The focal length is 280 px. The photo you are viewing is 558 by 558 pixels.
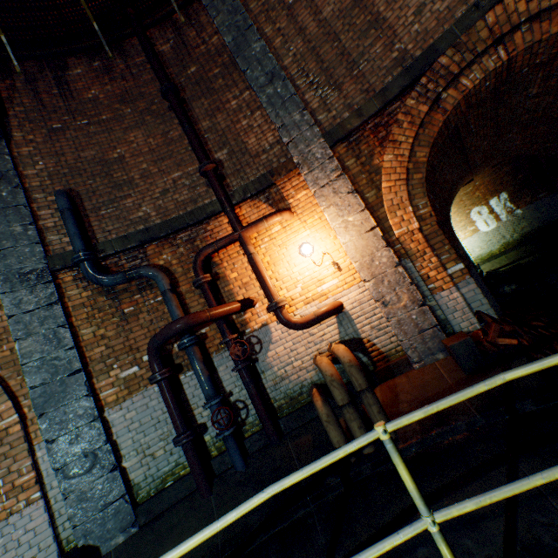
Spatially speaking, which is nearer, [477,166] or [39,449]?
[39,449]

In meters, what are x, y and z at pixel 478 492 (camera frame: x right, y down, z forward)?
(1.71, 1.83, 2.40)

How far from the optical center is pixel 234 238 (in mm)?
5129

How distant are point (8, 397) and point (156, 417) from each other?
6.55ft

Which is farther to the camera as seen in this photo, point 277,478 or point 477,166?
point 477,166

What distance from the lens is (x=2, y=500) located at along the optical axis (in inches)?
143

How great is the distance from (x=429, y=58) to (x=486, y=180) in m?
14.2

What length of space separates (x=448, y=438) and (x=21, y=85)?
9815mm

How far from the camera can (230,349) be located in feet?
15.3

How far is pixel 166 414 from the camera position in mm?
4621

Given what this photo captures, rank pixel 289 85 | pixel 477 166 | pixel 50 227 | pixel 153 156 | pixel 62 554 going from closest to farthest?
pixel 62 554, pixel 50 227, pixel 289 85, pixel 153 156, pixel 477 166

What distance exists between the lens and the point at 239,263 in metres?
5.45

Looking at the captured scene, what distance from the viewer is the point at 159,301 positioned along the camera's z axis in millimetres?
5145

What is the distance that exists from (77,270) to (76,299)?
21.1 inches

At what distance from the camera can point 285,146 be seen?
565cm

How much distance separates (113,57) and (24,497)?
848 centimetres

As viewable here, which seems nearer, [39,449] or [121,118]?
[39,449]

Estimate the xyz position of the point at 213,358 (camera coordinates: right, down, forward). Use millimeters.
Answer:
(-1183, 1434, 5016)

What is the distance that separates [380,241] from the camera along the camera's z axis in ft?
15.9

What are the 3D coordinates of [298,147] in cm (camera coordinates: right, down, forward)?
(38, -252, 537)

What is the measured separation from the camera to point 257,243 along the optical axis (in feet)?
18.1

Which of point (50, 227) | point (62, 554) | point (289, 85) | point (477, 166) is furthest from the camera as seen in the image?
point (477, 166)

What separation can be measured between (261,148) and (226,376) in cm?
454
